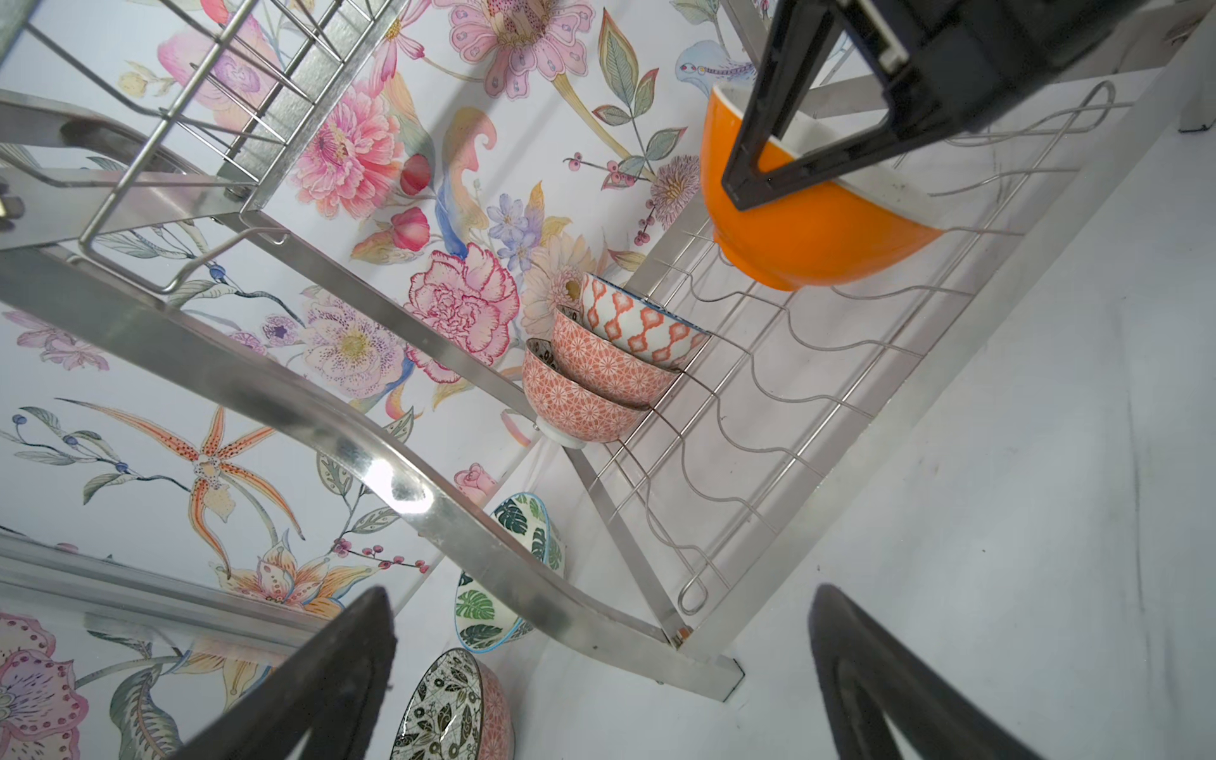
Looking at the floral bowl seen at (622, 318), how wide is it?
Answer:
approximately 37 mm
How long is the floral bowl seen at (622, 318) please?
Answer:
approximately 95 mm
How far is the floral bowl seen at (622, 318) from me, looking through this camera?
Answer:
approximately 308 mm
